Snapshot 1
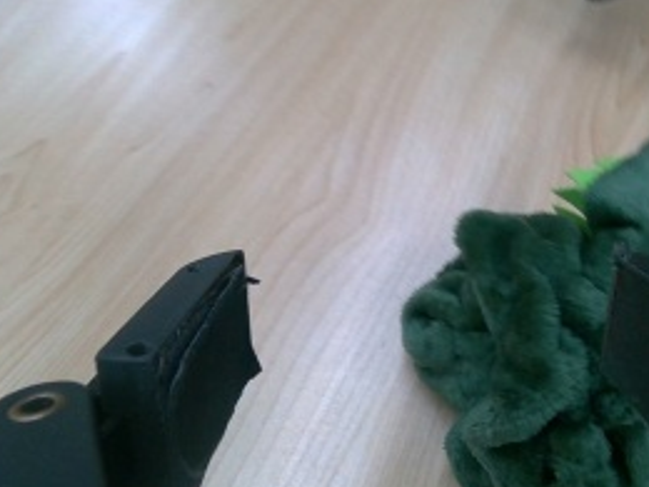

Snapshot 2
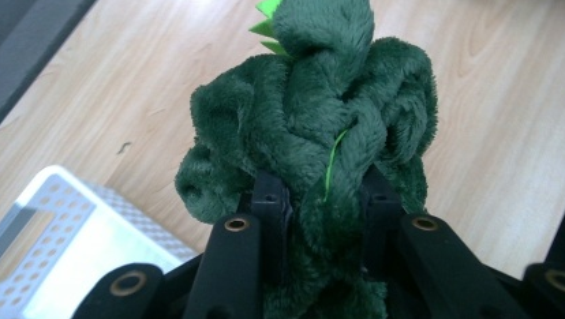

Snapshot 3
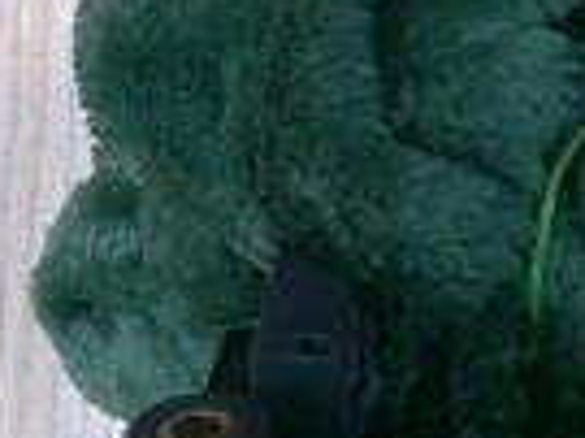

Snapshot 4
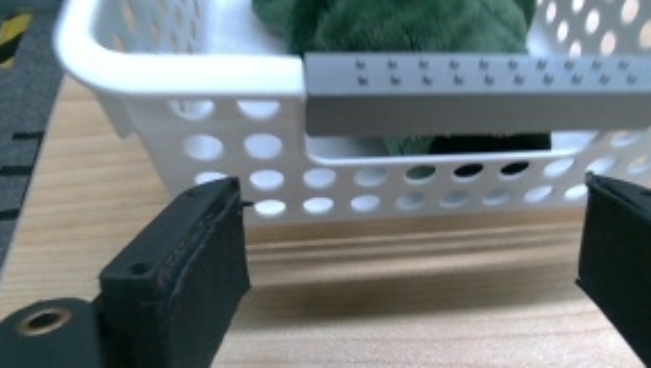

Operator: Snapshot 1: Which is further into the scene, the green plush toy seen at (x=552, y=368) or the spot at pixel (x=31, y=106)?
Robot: The spot at pixel (x=31, y=106).
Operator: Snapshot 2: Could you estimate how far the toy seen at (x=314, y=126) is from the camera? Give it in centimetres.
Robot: Approx. 8 centimetres.
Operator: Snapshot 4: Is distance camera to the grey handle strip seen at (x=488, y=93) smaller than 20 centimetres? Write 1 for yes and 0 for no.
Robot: 1
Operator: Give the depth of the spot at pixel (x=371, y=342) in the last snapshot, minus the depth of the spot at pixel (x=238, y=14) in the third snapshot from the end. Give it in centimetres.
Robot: -22 centimetres.
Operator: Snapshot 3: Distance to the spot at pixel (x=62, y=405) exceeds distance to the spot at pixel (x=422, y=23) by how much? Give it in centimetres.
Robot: Approx. 10 centimetres.
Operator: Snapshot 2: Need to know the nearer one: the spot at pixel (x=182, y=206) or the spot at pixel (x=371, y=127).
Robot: The spot at pixel (x=371, y=127).
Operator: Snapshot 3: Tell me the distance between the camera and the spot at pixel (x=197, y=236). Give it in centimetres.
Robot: Approx. 10 centimetres.
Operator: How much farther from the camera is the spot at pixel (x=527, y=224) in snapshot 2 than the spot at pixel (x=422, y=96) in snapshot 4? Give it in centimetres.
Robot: 17 centimetres.
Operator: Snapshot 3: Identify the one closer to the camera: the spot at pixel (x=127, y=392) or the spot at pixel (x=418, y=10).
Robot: The spot at pixel (x=418, y=10).
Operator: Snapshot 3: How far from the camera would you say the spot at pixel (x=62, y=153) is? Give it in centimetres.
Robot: Approx. 17 centimetres.
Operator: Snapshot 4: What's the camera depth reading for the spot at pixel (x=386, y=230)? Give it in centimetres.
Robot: Approx. 17 centimetres.
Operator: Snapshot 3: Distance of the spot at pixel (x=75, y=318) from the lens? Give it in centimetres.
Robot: Approx. 12 centimetres.
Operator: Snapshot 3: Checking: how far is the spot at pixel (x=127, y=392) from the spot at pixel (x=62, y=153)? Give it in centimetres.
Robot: Approx. 6 centimetres.
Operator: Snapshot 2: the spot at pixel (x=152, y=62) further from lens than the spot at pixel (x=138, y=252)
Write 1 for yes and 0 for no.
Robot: 1
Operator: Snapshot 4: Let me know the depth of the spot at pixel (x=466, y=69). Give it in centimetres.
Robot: Approx. 10 centimetres.
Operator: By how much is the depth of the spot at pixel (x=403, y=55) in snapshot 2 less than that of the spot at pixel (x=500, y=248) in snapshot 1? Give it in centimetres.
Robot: 10 centimetres.
